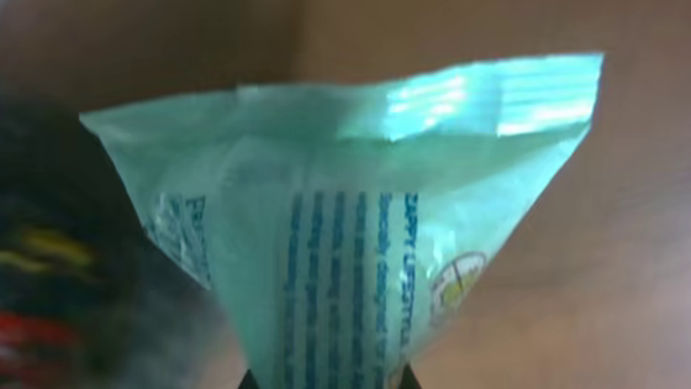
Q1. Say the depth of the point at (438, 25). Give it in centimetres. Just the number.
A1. 19.5

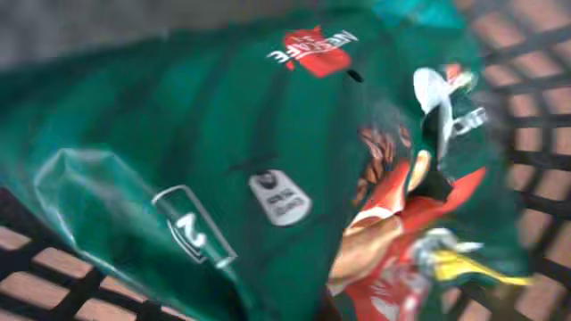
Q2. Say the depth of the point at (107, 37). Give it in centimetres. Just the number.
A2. 20.5

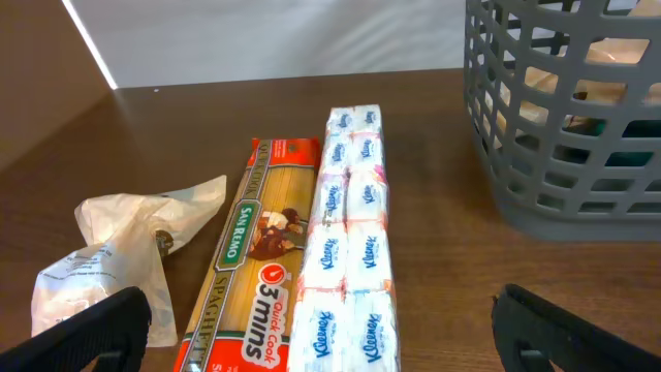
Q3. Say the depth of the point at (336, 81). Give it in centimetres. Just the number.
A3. 58.7

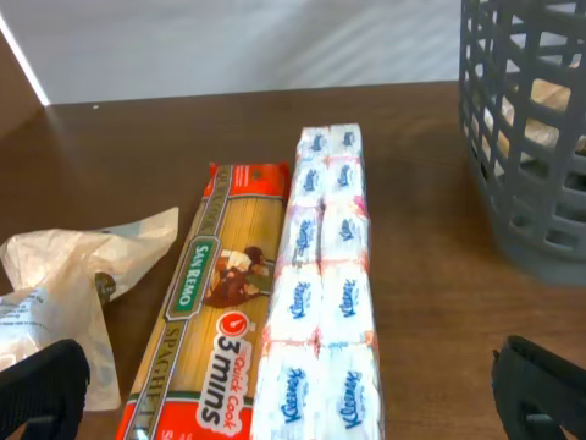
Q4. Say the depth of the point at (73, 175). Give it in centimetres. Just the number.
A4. 49.4

